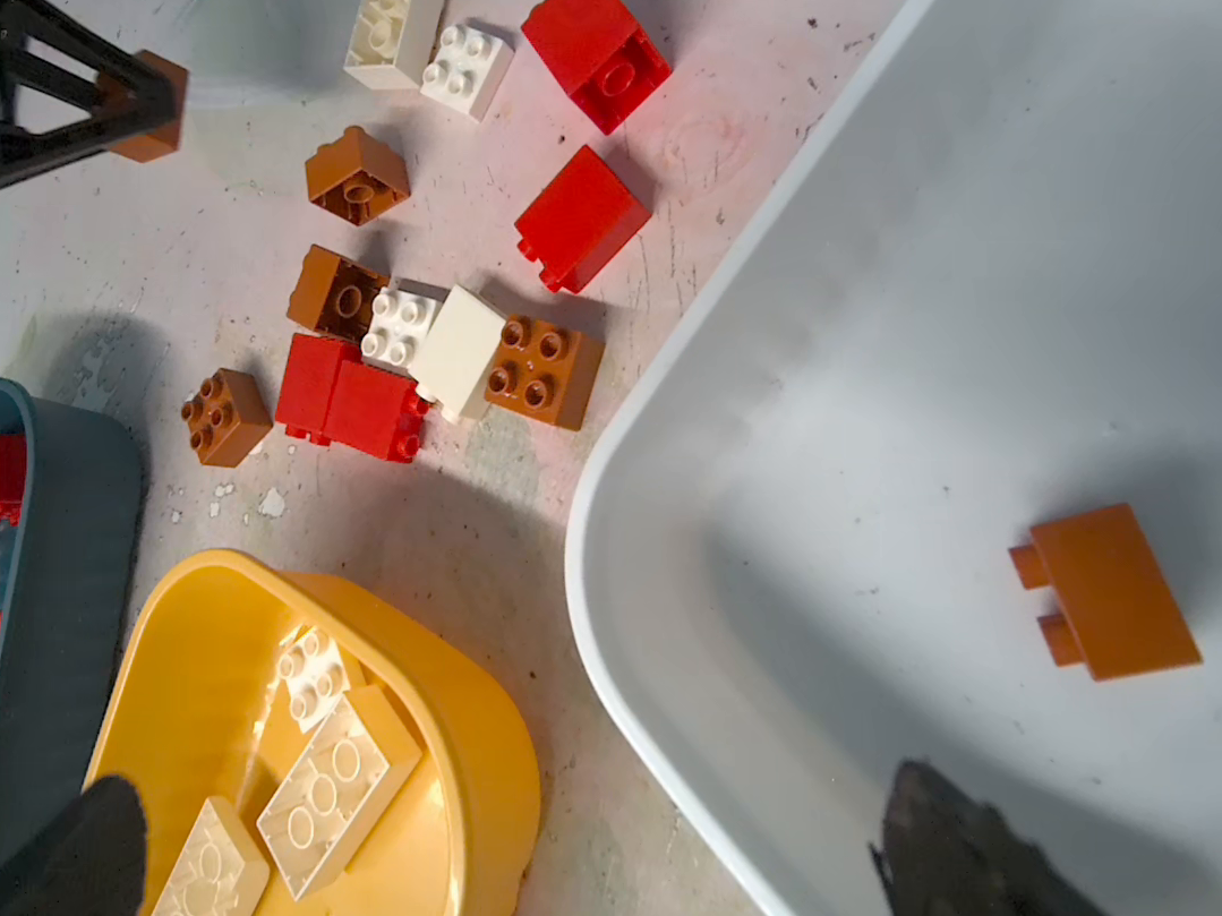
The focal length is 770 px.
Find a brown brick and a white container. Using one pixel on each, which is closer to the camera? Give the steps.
Brown brick: at (545, 361), depth ≈ 26.8 cm
White container: at (1156, 244), depth ≈ 19.5 cm
Comparison: 19.5 < 26.8
Closer: white container
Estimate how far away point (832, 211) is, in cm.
19.7
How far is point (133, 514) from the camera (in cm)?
39.7
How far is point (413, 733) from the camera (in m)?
0.291
